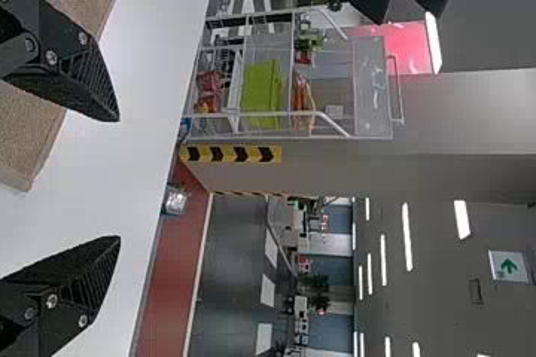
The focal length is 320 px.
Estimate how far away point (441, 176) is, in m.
2.319
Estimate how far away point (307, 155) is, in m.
2.300
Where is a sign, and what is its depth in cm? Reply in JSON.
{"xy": [508, 268], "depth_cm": 251.4}
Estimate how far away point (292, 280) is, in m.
11.830
